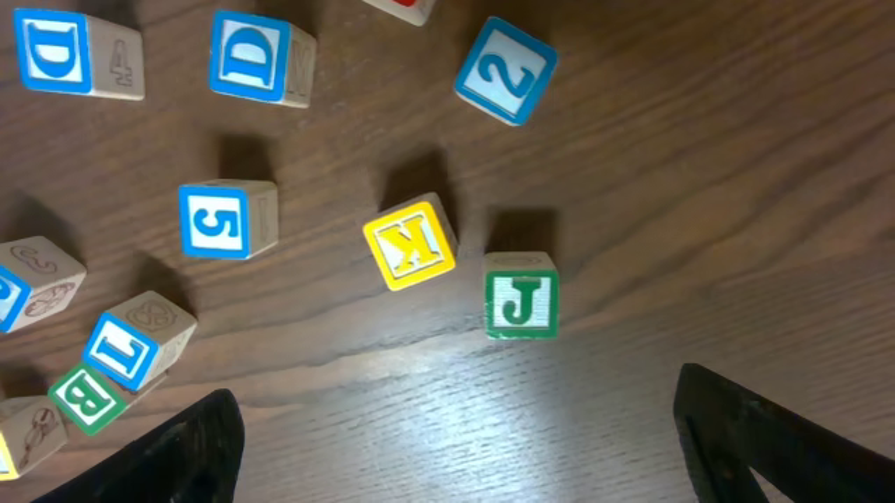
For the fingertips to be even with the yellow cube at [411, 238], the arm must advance 3.8 in.
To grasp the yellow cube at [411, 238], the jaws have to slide left.
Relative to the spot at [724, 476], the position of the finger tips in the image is higher.
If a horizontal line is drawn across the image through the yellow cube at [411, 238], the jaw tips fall below it.
